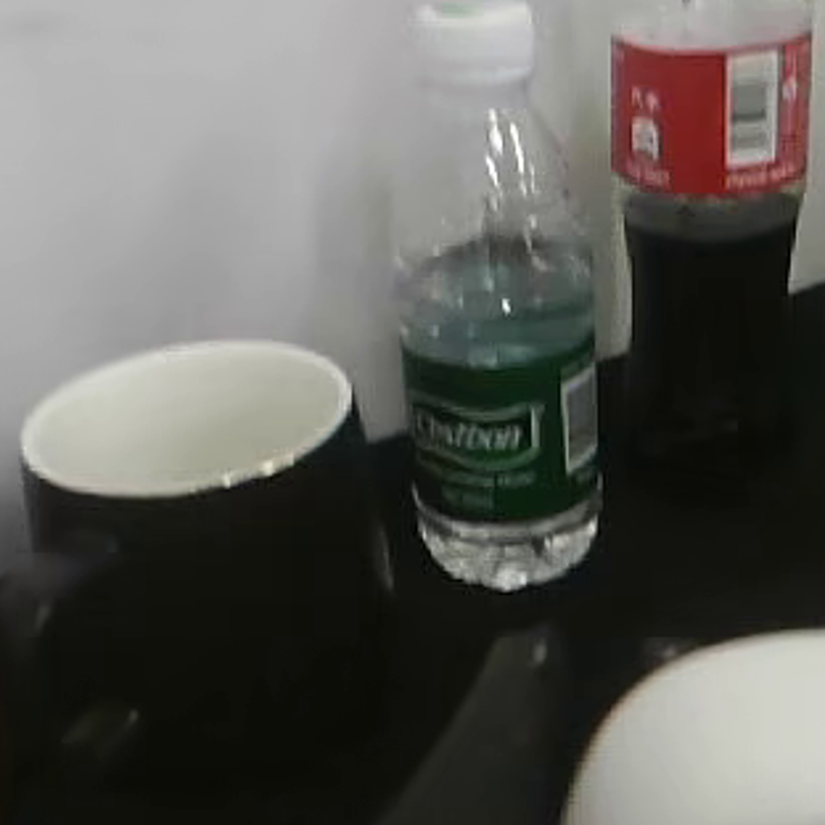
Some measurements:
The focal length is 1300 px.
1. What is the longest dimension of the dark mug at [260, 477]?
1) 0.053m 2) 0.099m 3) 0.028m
2
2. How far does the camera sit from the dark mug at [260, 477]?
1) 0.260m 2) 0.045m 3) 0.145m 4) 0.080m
1
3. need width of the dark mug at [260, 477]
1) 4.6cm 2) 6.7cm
2
